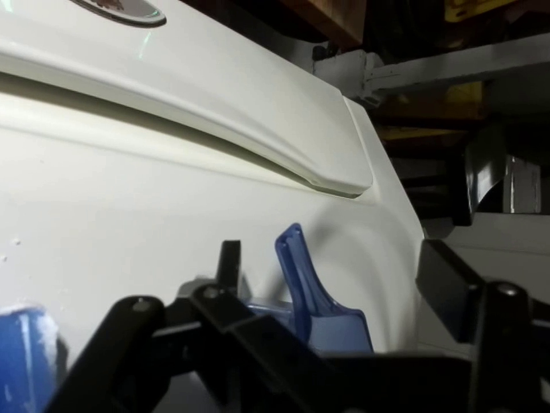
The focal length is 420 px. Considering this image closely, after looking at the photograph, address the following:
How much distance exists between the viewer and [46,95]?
0.606 ft

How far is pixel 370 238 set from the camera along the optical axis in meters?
0.366

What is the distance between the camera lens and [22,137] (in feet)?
0.510

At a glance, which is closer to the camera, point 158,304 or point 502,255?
point 158,304

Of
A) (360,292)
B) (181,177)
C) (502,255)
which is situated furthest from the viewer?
(502,255)

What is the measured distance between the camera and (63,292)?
16.6cm

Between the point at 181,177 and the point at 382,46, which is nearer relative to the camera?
the point at 181,177

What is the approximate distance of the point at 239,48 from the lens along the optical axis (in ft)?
1.027

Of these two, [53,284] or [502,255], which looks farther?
[502,255]

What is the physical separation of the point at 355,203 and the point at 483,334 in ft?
0.855

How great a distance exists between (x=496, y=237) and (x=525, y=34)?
2.345 feet

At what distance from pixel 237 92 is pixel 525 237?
1417 millimetres

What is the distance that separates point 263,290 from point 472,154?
1.288 meters

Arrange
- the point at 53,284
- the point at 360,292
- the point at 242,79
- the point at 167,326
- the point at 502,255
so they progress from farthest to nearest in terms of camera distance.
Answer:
1. the point at 502,255
2. the point at 360,292
3. the point at 242,79
4. the point at 53,284
5. the point at 167,326

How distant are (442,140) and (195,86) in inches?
54.51

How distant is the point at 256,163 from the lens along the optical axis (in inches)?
11.13

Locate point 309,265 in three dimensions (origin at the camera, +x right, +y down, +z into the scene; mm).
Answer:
(13, 23, 167)

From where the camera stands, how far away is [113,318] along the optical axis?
4.14 inches

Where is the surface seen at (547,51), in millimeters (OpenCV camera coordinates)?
(826, -472, 1323)

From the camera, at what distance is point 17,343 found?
11.6cm

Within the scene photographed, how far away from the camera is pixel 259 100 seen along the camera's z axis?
11.62 inches

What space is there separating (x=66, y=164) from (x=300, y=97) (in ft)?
0.737

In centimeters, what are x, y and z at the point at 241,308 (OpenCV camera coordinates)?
(-0.9, 2.7, 11.0)
